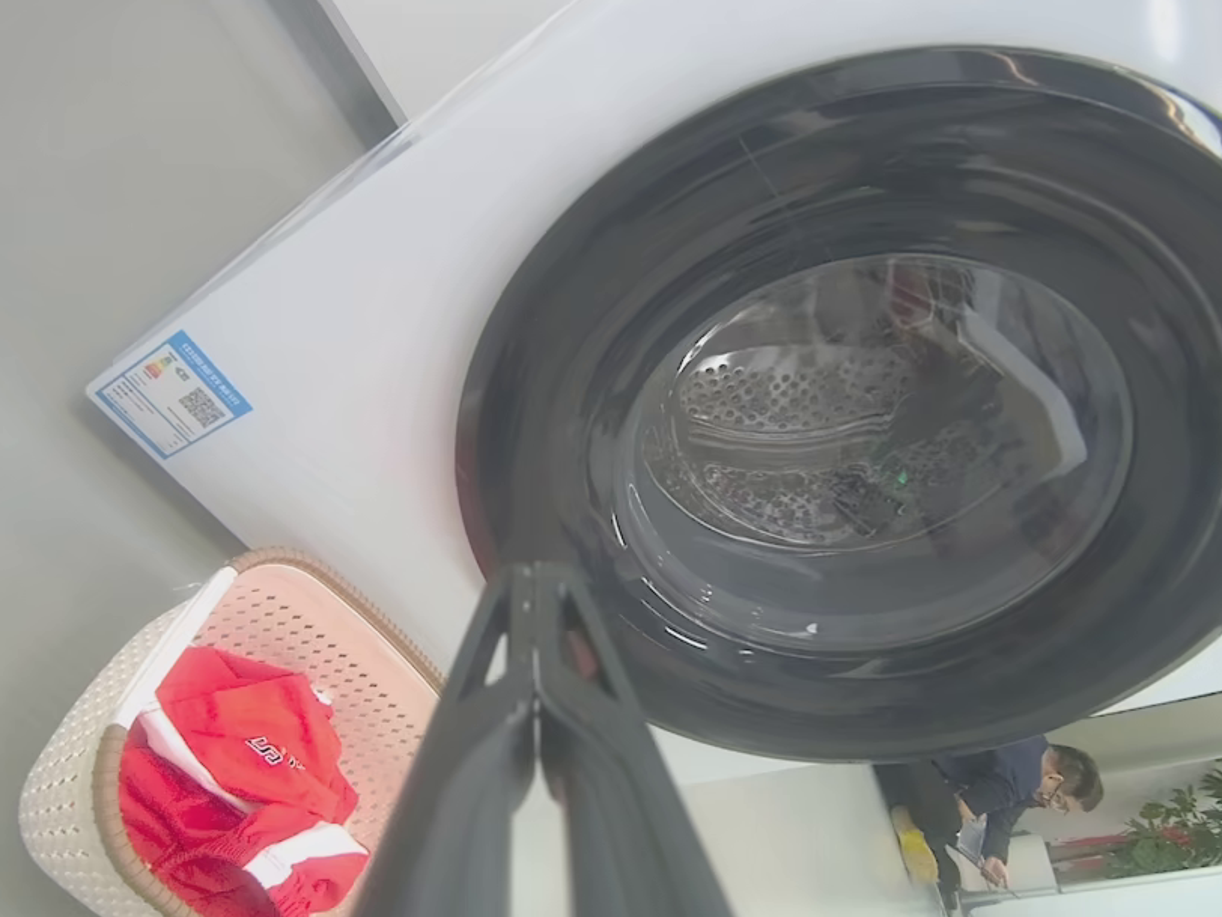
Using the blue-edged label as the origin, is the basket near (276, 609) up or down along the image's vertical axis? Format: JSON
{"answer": "down"}
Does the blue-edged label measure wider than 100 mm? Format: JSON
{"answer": false}
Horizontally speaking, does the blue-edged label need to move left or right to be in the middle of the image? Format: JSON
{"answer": "right"}
